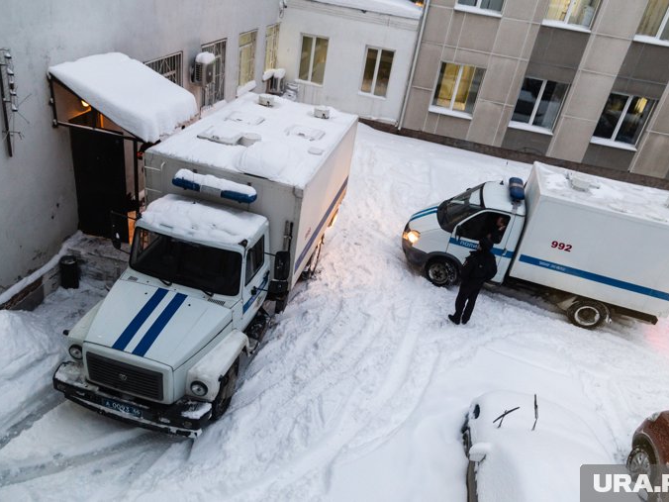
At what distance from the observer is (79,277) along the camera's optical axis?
29.9ft

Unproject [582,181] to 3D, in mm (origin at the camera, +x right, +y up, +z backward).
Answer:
(4701, 1314, -9391)

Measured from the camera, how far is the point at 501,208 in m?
9.39

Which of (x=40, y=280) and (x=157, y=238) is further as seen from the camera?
(x=40, y=280)

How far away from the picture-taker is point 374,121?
19159 millimetres

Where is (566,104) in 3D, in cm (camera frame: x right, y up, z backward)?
(807, 509, -1721)

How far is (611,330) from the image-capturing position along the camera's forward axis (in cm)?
973

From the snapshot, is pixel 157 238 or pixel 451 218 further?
pixel 451 218

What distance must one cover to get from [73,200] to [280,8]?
41.2 ft

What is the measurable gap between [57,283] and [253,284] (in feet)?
13.8

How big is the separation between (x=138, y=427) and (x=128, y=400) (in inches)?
25.6

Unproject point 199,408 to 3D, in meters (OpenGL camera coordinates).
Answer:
(-1.60, -1.86, -5.90)

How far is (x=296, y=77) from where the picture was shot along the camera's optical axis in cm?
1986

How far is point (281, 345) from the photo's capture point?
7961 millimetres

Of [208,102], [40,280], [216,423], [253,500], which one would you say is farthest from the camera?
[208,102]

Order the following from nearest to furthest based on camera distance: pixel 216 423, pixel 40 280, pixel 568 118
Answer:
pixel 216 423
pixel 40 280
pixel 568 118

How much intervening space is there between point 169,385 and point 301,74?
16583 millimetres

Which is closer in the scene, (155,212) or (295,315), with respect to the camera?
(155,212)

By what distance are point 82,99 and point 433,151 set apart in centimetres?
1237

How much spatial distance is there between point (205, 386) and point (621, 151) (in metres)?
17.3

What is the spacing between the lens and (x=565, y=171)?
1024 centimetres

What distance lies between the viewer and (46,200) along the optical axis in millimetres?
8470

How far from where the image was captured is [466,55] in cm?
1737
